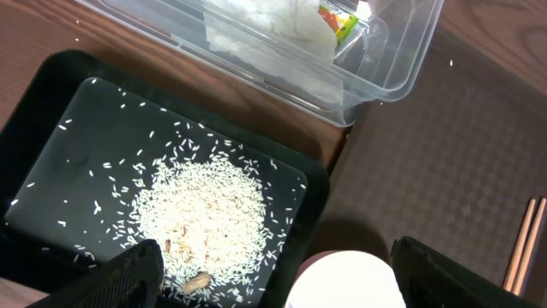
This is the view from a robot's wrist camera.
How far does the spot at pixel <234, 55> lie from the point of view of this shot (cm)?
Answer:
27cm
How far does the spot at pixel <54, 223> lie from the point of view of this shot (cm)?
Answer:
25cm
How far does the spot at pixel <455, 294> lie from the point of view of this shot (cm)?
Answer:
6cm
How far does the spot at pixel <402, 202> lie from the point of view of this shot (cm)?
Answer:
32cm
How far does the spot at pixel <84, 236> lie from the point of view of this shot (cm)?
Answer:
26cm
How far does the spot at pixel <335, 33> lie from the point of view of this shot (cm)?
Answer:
28cm
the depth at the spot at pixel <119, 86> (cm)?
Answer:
27cm
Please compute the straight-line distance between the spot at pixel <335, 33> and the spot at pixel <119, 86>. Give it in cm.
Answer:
22cm
